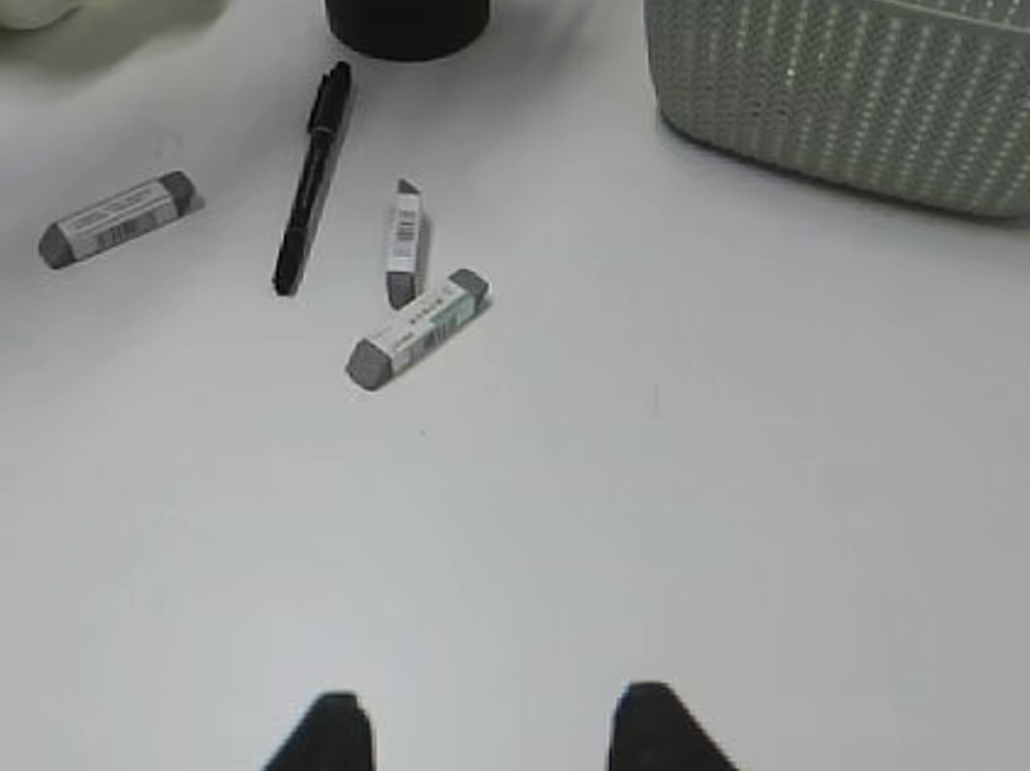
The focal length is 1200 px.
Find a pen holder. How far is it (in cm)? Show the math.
Location: (402, 28)
Opposite edges: (331, 26), (483, 26)
Apparent span = 483 - 331 = 152 px
True span ≈ 6.8 cm
Distance from the camera = focal length * true span / apparent span = 1200 * 6.8 / 152 = 53.7 cm
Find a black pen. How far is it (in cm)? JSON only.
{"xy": [326, 116], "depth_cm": 50.5}
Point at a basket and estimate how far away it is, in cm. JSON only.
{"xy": [952, 101], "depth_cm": 44.1}
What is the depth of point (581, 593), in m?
0.383
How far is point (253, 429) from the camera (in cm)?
41.9
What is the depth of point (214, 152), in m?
0.501
